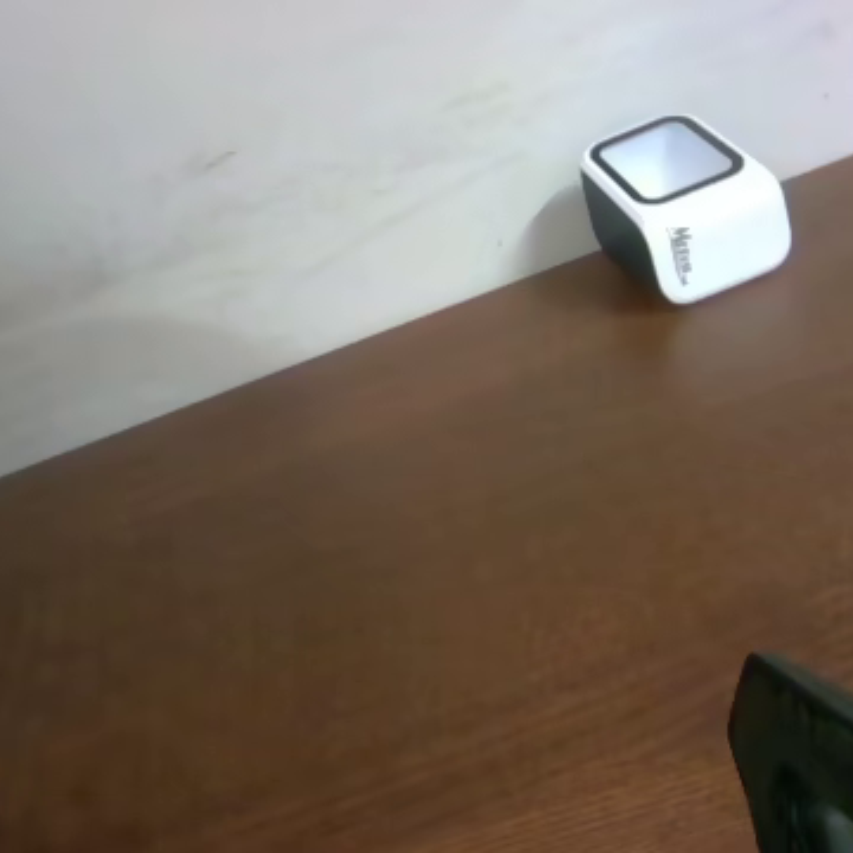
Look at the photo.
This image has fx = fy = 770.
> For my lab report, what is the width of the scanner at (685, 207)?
Around 12.1 centimetres, I'd say.
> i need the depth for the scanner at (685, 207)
I'd estimate 46.8 centimetres.
